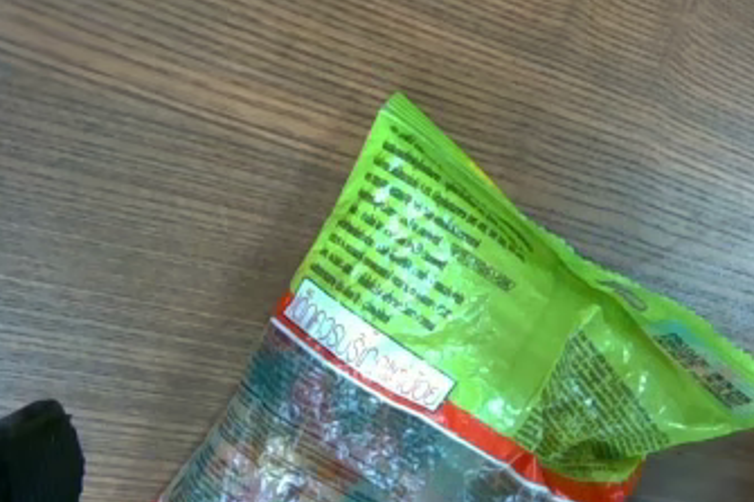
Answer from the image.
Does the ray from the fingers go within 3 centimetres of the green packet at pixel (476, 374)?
no
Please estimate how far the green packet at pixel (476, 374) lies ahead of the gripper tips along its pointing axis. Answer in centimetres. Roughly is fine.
The green packet at pixel (476, 374) lies ahead of the gripper tips, along the gripper axis, by 8 centimetres.
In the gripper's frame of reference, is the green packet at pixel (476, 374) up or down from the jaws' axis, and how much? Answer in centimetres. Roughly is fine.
The up/down offset of the green packet at pixel (476, 374) from the tool axis, in the tool frame, is 6 centimetres down.
